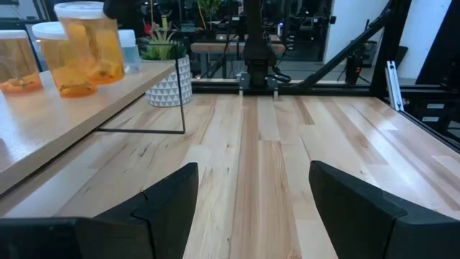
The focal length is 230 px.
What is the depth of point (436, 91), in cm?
67.2
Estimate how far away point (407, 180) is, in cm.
35.3
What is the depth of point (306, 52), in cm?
366.5
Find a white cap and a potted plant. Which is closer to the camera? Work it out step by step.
White cap: at (48, 31), depth ≈ 23.6 cm
Potted plant: at (162, 96), depth ≈ 62.4 cm
Compare the depths: 23.6 < 62.4
Answer: white cap
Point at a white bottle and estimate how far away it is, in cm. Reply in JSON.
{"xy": [131, 57], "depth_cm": 36.0}
